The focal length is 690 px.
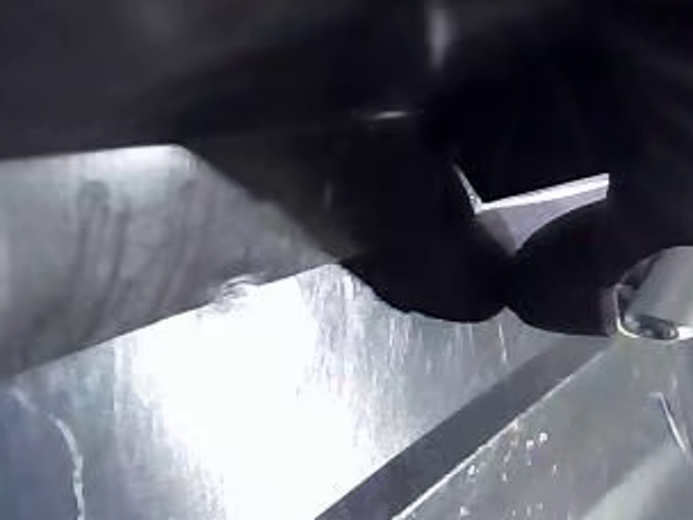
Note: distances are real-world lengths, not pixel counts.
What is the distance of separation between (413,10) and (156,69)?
0.096ft

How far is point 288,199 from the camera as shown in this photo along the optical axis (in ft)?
0.320

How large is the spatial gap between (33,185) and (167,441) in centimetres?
3.2

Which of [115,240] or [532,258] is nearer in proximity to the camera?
[115,240]

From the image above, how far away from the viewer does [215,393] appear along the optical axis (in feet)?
0.277

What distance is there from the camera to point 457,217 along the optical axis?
4.74 inches

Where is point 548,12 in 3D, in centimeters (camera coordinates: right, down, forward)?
(2.5, -3.0, 8.8)

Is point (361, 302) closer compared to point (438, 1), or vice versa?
point (438, 1)

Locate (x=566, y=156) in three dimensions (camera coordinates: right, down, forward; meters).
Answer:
(0.034, -0.016, 0.109)

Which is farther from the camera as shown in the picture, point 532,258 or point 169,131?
point 532,258

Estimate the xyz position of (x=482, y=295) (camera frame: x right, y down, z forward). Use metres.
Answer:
(0.024, 0.006, 0.121)

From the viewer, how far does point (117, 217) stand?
0.082 m

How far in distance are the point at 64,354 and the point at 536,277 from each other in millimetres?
70

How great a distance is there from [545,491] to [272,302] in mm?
69

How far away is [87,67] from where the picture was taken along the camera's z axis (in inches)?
2.74

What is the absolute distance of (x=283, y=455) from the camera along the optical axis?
0.290 feet

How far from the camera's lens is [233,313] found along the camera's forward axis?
88mm

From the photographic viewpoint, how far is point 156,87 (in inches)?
3.02

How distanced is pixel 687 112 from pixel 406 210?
2.08 inches

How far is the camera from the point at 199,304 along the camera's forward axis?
3.37 inches
